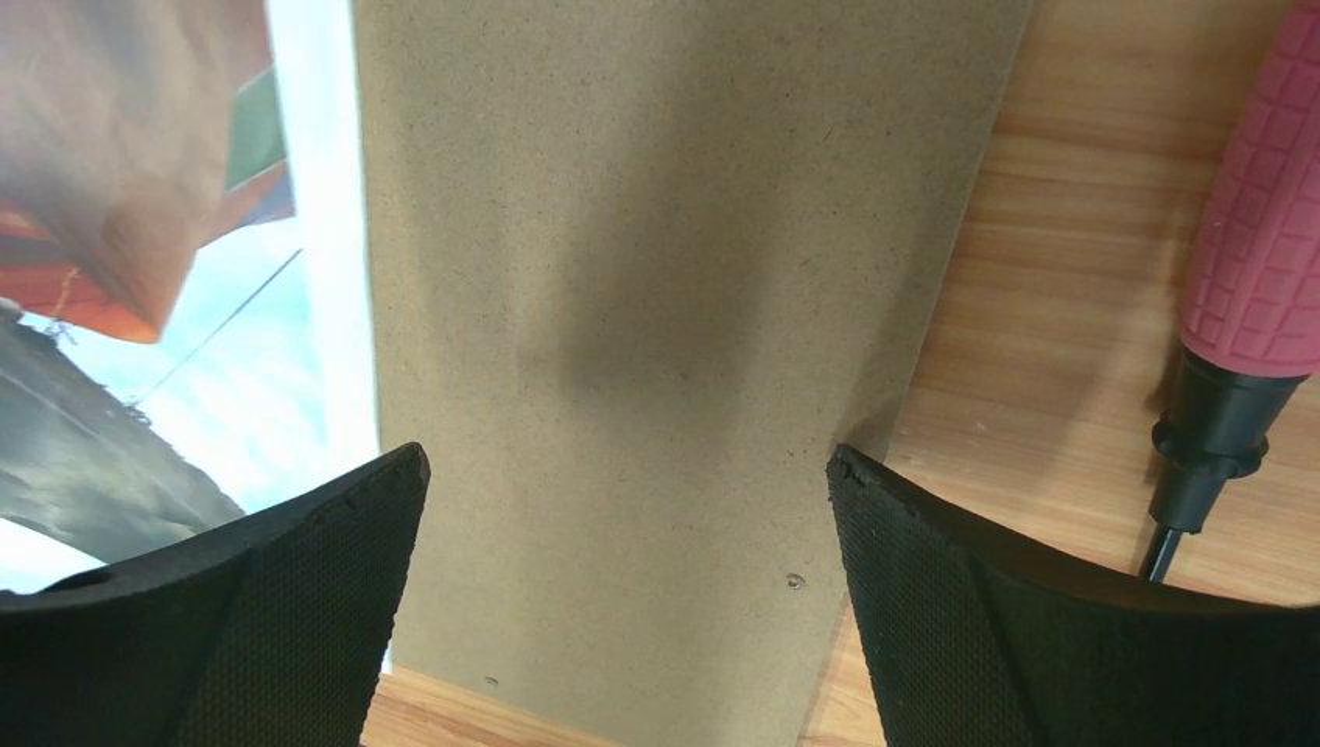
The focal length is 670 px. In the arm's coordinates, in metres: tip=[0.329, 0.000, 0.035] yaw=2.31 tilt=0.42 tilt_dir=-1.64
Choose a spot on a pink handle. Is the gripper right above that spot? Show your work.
Pink handle: pixel (1249, 327)
Going straight down, the gripper lands at: (649, 418)
Gap right in the image ≈ 0.101 m
Gap up in the image ≈ 0.047 m
Image right, in the arm's axes = (cos(yaw), sin(yaw)) = (cos(2.31), sin(2.31)) = (-0.674, 0.739)
Image up, in the arm's axes = (-sin(yaw), cos(yaw)) = (-0.739, -0.674)
Move = gap right * image right + gap up * image up = 0.101 * (-0.674, 0.739) + 0.047 * (-0.739, -0.674) = (-0.103, 0.043) m
New position = tip + move = (0.329, 0.000) + (-0.103, 0.043) = (0.226, 0.043) m
Length of the move = sqrt((-0.103)^2 + 0.043^2) = 0.112 m
Lined up (within 0.02 m)? 0.112 >= 0.02, so no
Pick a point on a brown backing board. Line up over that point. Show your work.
Brown backing board: pixel (671, 175)
Going straight down, the gripper lands at: (649, 418)
Gap right in the image ≈ 0.005 m
Gap up in the image ≈ 0.059 m
Image right, in the arm's axes = (cos(yaw), sin(yaw)) = (cos(2.31), sin(2.31)) = (-0.674, 0.739)
Image up, in the arm's axes = (-sin(yaw), cos(yaw)) = (-0.739, -0.674)
Move = gap right * image right + gap up * image up = 0.005 * (-0.674, 0.739) + 0.059 * (-0.739, -0.674) = (-0.047, -0.036) m
New position = tip + move = (0.329, 0.000) + (-0.047, -0.036) = (0.282, -0.036) m
Length of the move = sqrt((-0.047)^2 + (-0.036)^2) = 0.059 m
Lined up already (within 0.02 m)? 0.059 >= 0.02, so no
